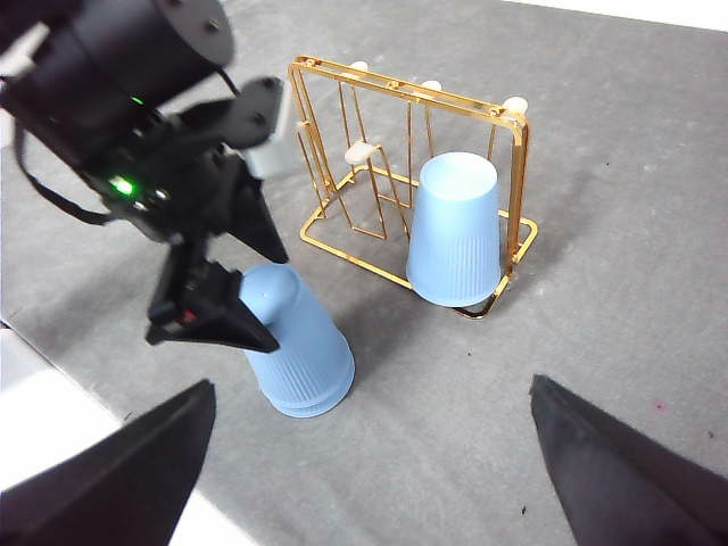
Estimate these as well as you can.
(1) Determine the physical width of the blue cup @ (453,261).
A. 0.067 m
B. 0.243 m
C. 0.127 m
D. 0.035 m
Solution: A. 0.067 m
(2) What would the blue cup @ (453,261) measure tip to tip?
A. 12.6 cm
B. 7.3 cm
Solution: A. 12.6 cm
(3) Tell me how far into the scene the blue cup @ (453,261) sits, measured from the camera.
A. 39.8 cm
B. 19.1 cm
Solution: A. 39.8 cm
